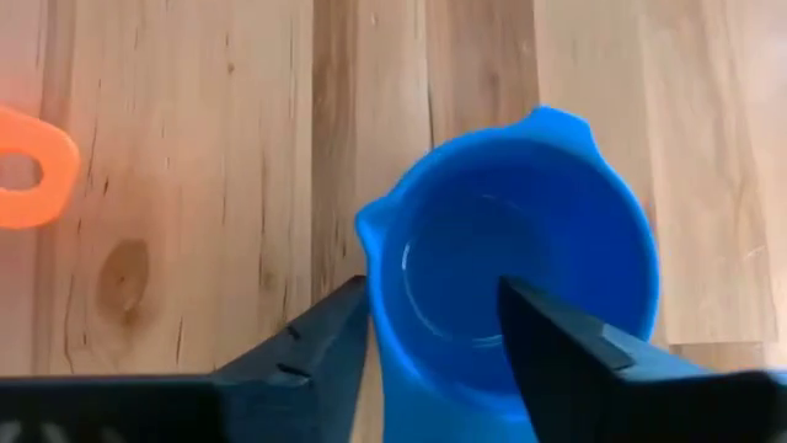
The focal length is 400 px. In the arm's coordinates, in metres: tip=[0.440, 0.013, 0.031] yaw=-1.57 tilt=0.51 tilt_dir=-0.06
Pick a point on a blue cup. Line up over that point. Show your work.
Blue cup: at (512, 204)
Going straight down, the gripper lands at: (428, 289)
Gap right in the picture ≈ 0.029 m
Gap up in the picture ≈ 0.029 m
Picture right, in the arm's axes = (cos(yaw), sin(yaw)) = (cos(-1.57), sin(-1.57)) = (0.001, -1.000)
Picture up, in the arm's axes = (-sin(yaw), cos(yaw)) = (1.000, 0.001)
Move = gap right × picture right + gap up × picture up = 0.029 × (0.001, -1.000) + 0.029 × (1.000, 0.001) = (0.029, -0.029) m
New position = tip + move = (0.440, 0.013) + (0.029, -0.029) = (0.469, -0.016) m
Distance to move = √(0.029² + (-0.029)²) = 0.041 m
Lined up to begin with (within 0.02 m)? 0.041 ≥ 0.02, so no
